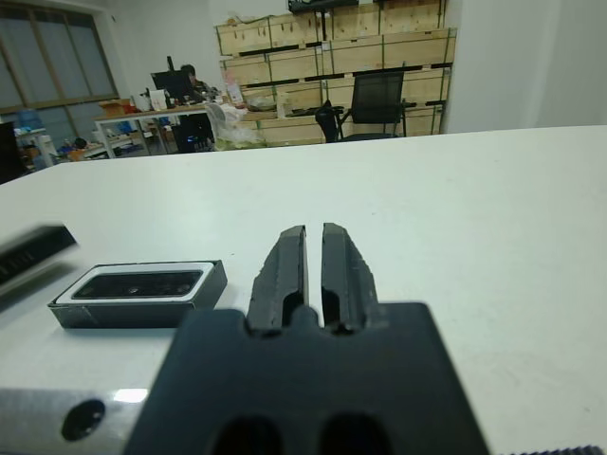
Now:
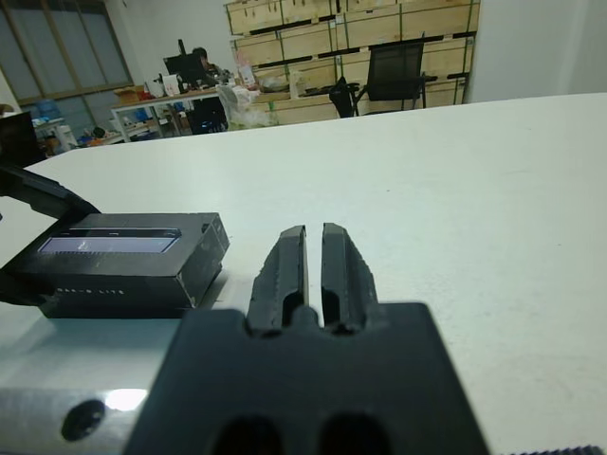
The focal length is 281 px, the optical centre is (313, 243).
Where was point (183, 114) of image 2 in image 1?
[168, 128]
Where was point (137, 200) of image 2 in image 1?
[130, 216]
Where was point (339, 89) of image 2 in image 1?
[324, 111]
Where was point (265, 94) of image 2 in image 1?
[252, 112]
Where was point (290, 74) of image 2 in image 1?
[277, 95]
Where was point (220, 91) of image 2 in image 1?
[208, 108]
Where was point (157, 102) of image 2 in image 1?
[143, 116]
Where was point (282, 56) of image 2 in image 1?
[269, 77]
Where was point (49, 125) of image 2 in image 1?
[31, 135]
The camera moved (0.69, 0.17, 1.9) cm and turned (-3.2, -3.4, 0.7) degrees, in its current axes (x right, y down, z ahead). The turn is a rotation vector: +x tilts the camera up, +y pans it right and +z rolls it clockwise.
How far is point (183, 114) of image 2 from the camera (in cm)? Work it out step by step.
Match in image 1: (168, 128)
Lens distortion: small
Corrected for the turn = (168, 128) rotated by (3.2, 3.4, -0.7) degrees = (184, 115)
Parallax in x = 184 − 183 = 1 px, too small to triangulate
Depth ≈ 330.4 cm
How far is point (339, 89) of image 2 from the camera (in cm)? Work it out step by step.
Match in image 1: (324, 111)
Lens distortion: small
Corrected for the turn = (324, 111) rotated by (3.2, 3.4, -0.7) degrees = (340, 90)
Parallax in x = 340 − 339 = 1 px, too small to triangulate
Depth ≈ 203.5 cm
